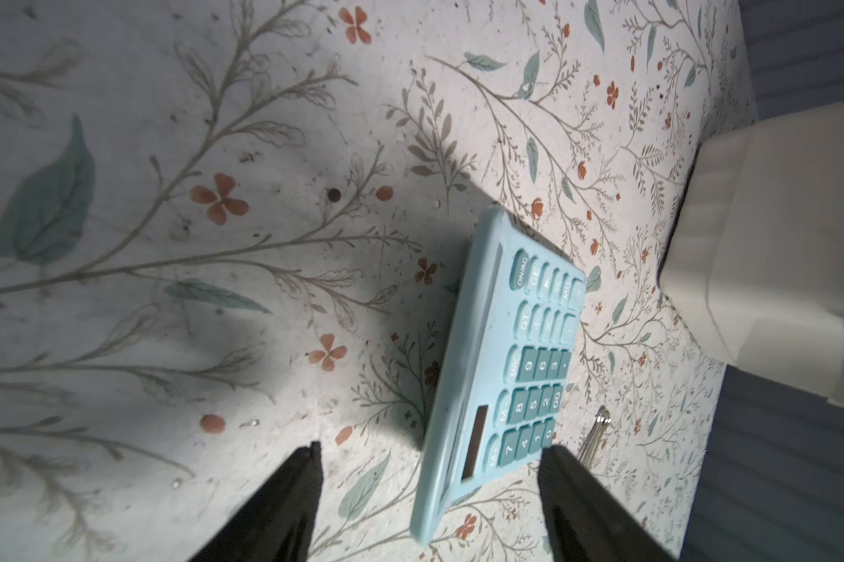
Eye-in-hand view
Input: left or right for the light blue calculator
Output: Right.
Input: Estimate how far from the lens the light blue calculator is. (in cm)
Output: 15.2 centimetres.
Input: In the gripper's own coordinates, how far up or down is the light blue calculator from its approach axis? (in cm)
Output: Up 0.3 centimetres.
